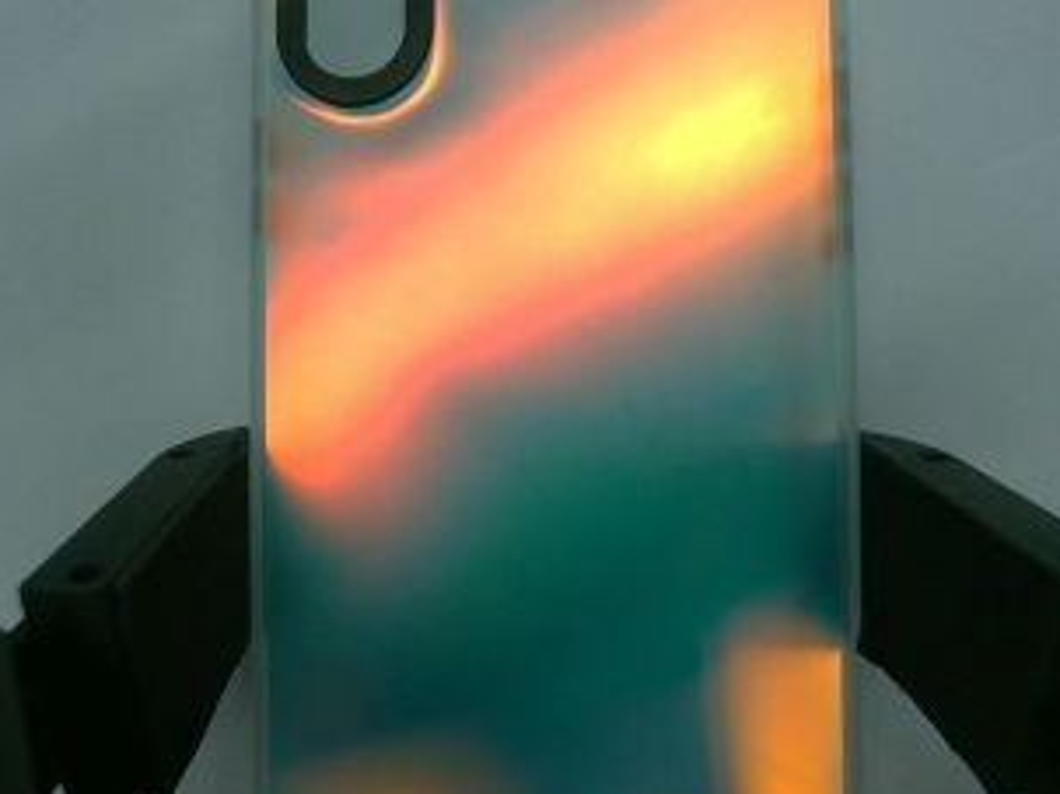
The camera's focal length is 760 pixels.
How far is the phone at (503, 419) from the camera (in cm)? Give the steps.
Actual span ≈ 6.7 cm
Opposite edges: (260, 419), (851, 419)
Span in pixels = 851 - 260 = 591 px
Distance = focal length × actual span / span in pixels = 760 × 6.7 / 591 = 8.6 cm
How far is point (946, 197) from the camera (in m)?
0.09
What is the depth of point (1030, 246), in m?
0.10
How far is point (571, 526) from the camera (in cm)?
8.4
